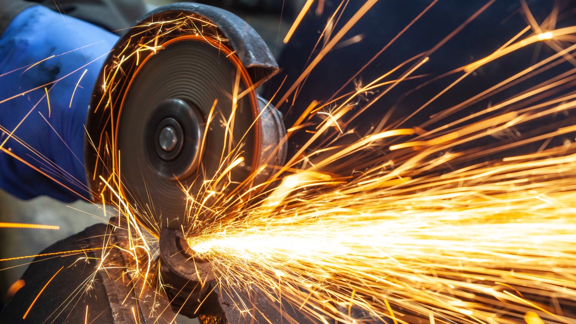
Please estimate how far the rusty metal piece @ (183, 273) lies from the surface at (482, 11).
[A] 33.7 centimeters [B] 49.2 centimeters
A
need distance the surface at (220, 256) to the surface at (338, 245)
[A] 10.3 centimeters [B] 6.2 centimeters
A
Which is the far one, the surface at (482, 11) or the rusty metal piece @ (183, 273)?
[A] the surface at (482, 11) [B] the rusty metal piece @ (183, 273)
A
